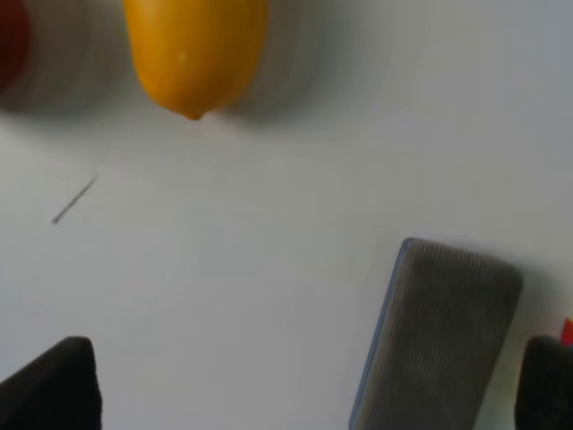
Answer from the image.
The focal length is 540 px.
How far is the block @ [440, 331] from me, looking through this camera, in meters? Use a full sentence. The block @ [440, 331] is at a depth of 0.266m.
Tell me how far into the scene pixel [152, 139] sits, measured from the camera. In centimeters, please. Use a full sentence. The range from the camera to pixel [152, 139] is 27.6cm.
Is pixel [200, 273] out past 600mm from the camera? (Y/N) N
